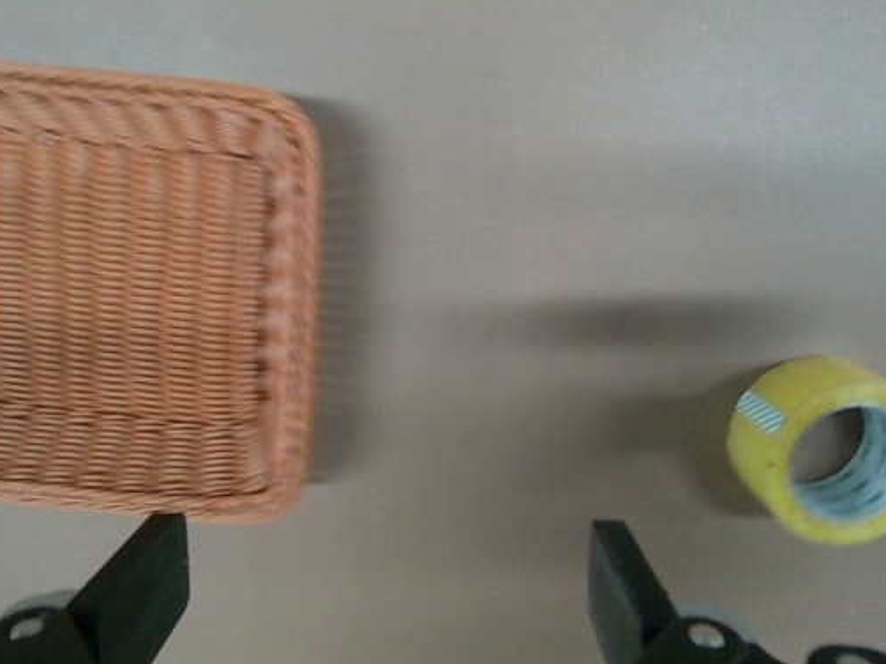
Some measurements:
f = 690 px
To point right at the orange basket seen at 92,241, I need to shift 19.9 cm to the left and 7.4 cm up.
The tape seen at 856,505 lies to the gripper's right.
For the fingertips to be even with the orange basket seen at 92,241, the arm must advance 26.1 cm.
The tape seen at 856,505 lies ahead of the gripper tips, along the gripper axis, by 26.3 cm.
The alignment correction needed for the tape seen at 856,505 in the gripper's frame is 28.2 cm to the right and 9.5 cm down.
